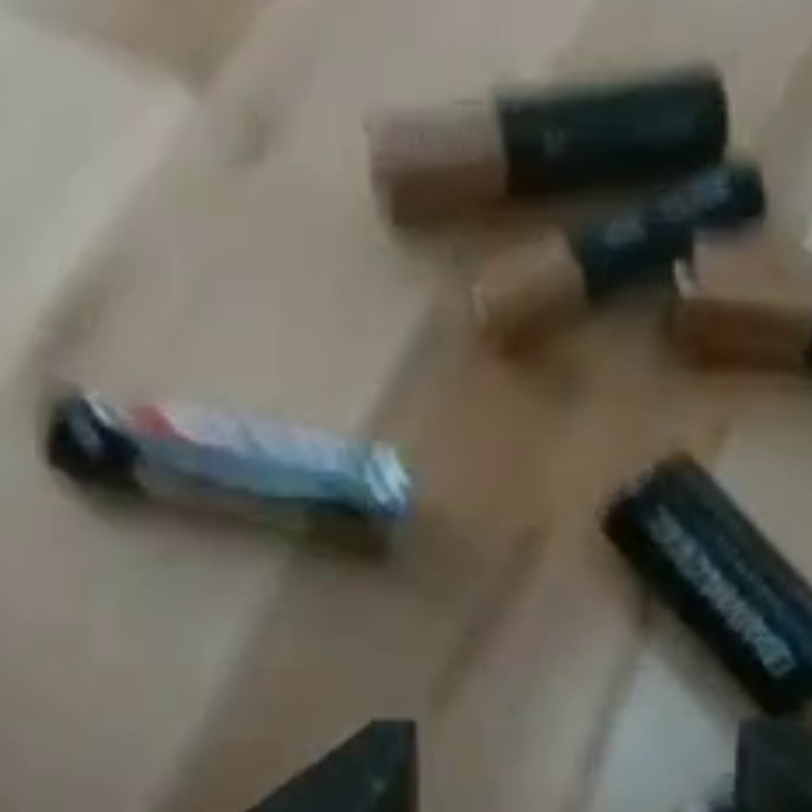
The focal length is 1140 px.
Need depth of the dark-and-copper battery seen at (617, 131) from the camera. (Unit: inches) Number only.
6.1
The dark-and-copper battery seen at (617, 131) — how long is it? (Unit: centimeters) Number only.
5.0
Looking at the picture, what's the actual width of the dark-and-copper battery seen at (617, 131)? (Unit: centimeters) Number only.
1.4
